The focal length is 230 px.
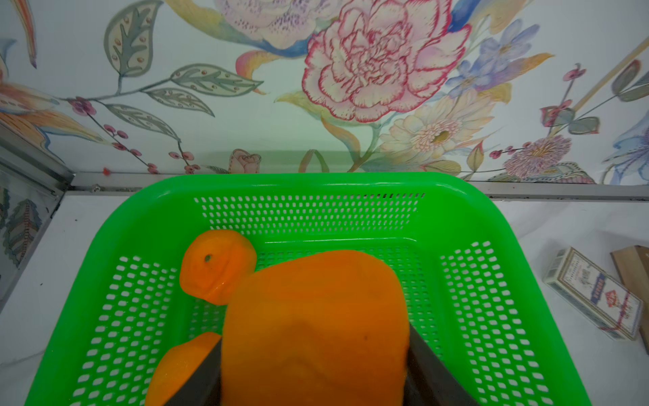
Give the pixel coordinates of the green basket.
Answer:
(316,179)

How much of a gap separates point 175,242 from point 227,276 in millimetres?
71

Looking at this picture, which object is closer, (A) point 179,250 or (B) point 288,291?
(B) point 288,291

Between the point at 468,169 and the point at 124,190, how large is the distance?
54.1 cm

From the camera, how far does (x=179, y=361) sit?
7.18 inches

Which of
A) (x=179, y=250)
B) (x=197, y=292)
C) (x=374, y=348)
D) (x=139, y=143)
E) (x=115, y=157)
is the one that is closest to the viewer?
(x=374, y=348)

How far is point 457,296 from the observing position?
255 mm

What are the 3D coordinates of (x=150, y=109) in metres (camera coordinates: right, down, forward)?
(-0.197, -0.094, 0.262)

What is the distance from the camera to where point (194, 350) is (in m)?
0.187

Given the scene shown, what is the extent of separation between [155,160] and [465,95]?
0.419m

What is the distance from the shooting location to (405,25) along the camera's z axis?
202 millimetres

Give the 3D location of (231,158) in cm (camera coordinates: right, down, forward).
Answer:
(-13.1, -5.3, 33.1)

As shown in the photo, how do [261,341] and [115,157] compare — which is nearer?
[261,341]

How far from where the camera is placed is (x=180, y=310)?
247 mm

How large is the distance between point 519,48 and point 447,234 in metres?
0.190

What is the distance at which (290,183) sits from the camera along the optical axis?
0.227 metres

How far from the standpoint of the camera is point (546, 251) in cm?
31.7

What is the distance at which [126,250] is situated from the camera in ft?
0.661
